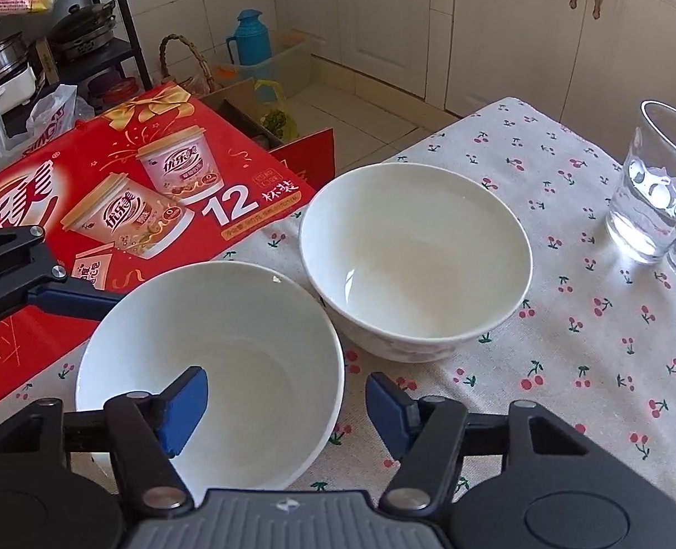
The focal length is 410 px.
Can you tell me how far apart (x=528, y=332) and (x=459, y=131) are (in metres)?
0.197

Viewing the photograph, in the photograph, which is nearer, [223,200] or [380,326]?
[380,326]

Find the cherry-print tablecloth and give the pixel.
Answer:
(608,373)

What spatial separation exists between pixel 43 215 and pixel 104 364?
0.272m

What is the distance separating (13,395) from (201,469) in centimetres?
14.7

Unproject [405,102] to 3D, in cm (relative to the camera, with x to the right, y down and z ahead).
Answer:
(24.2, -58.2, 132.1)

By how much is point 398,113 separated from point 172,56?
0.848 meters

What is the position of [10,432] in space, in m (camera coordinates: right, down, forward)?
(-0.067, 0.033, 0.062)

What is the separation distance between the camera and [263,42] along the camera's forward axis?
1305 mm

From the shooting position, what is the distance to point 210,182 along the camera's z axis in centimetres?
33.9

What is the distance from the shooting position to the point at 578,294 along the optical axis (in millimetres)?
232

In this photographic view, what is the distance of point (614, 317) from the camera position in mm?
221

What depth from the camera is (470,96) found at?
3.649 feet

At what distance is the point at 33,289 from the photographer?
145 millimetres

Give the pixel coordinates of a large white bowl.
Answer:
(212, 373)

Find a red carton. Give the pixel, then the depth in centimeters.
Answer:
[107, 195], 33.8 centimeters

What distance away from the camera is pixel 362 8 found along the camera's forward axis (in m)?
1.190

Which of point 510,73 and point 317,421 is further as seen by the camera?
point 510,73

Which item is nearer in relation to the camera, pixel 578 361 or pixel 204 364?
pixel 204 364

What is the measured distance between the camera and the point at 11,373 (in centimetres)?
22.0
